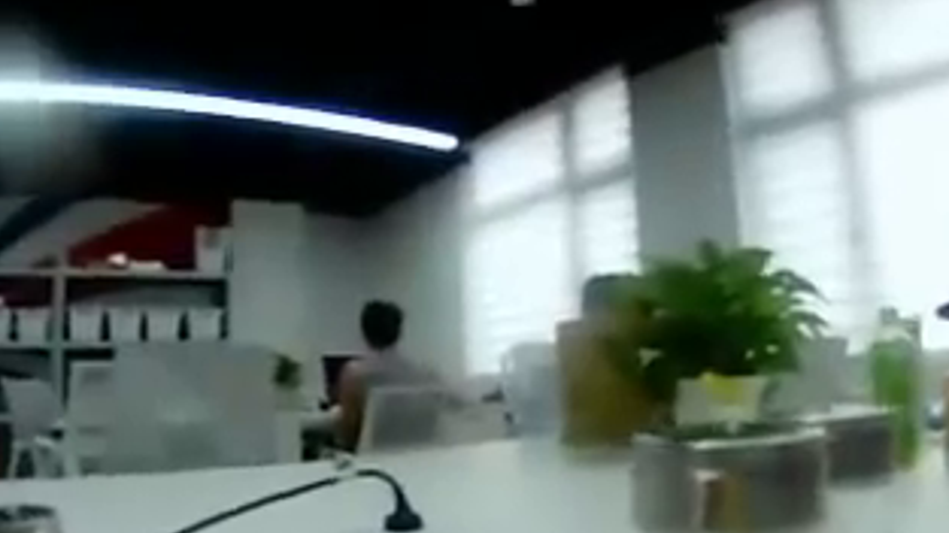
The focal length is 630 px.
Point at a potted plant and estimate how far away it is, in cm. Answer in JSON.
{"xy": [717, 322], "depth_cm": 101.8}
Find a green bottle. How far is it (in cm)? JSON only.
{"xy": [898, 337], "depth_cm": 74.4}
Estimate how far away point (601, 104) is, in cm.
361.2
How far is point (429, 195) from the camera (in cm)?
507.5
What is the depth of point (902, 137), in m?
2.247
